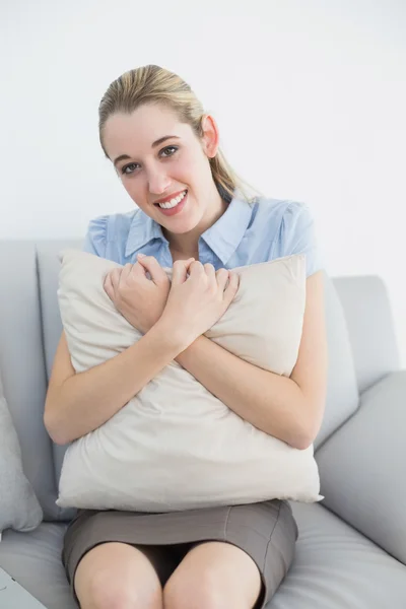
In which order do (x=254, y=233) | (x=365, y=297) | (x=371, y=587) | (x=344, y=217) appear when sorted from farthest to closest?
(x=344, y=217), (x=365, y=297), (x=254, y=233), (x=371, y=587)

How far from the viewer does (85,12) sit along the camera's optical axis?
1.70 meters

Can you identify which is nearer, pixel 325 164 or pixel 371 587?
pixel 371 587

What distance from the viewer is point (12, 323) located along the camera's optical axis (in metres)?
1.46

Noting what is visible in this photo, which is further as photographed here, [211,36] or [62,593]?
[211,36]

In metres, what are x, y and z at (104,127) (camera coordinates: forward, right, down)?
(1.31, -0.18, -0.33)

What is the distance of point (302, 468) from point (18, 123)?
40.8 inches

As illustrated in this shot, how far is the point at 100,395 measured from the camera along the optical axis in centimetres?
116

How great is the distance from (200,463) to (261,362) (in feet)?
0.65

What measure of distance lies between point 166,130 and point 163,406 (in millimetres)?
496

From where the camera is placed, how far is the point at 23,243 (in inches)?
61.2

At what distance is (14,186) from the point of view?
1.67m

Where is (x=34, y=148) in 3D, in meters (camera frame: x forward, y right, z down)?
(1.67, -0.40, -0.37)

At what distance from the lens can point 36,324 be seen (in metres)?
1.48

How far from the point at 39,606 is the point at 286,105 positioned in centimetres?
156

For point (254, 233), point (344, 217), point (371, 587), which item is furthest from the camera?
point (344, 217)

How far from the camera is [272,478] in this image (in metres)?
1.15

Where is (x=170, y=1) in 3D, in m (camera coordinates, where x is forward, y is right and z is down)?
(1.81, -0.09, -0.78)

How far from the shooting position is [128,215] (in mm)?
1518

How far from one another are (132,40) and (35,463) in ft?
3.46

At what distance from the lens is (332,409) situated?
1.59 metres

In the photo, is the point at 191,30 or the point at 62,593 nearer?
the point at 62,593

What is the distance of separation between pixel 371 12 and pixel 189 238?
3.63 feet
